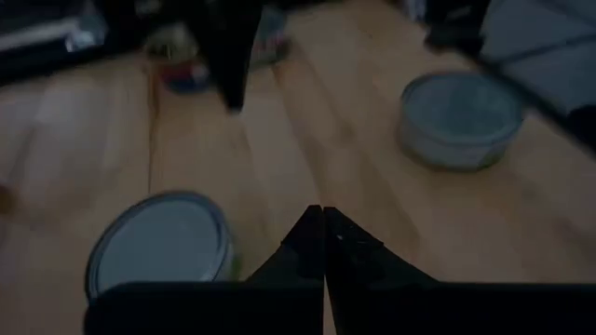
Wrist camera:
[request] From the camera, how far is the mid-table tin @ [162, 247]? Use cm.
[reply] 18 centimetres or so.
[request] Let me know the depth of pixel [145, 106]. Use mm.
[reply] Its depth is about 332 millimetres.
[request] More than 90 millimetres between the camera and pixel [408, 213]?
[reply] yes
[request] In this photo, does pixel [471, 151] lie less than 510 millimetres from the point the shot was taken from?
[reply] yes
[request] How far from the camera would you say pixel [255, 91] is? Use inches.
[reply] Depth: 13 inches.
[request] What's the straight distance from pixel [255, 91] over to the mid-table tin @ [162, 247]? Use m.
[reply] Best guess: 0.20 metres.
